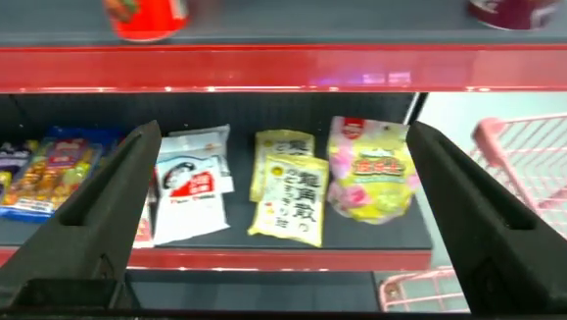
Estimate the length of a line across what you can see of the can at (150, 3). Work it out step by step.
Physical size ≈ 6.5 cm
Endpoints: (104, 3), (184, 3)
Size in the image = 184 − 104 = 80 px
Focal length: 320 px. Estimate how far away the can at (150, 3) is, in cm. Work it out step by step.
Distance = focal length × physical size ÷ size in the image = 320 × 6.5 ÷ 80 = 26.0 cm
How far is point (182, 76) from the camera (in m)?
0.289
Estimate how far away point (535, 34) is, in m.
0.277
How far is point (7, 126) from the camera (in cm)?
77.8
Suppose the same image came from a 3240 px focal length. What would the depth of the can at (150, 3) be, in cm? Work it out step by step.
Distance = focal length × physical size ÷ size in the image = 3240 × 6.5 ÷ 80 = 263.2 cm
